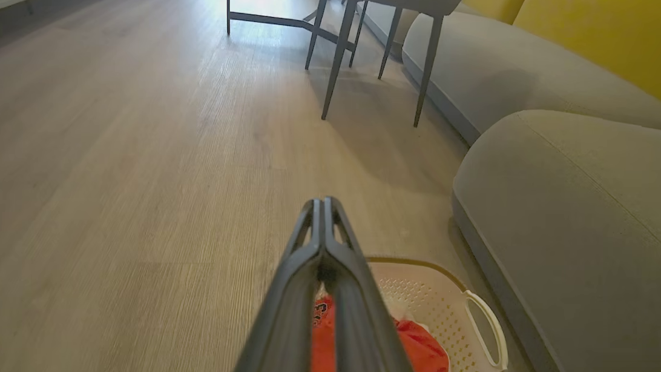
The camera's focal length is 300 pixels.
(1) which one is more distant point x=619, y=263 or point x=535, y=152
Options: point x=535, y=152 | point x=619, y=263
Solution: point x=535, y=152
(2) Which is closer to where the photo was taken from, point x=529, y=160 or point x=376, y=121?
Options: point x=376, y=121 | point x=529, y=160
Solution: point x=529, y=160
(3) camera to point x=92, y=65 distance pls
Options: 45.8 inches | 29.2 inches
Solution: 45.8 inches
